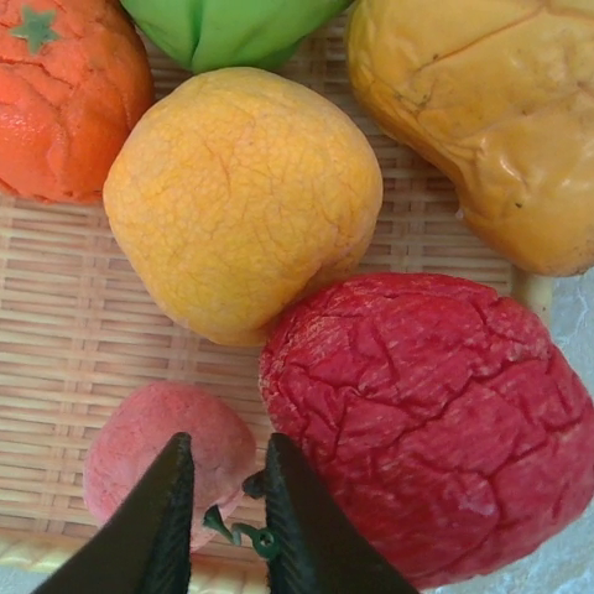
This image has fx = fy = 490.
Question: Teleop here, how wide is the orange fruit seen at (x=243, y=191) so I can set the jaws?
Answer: 5.4 centimeters

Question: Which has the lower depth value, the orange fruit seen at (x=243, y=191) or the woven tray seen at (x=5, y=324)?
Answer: the orange fruit

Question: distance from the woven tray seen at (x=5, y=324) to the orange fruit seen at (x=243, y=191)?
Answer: 9.9 centimeters

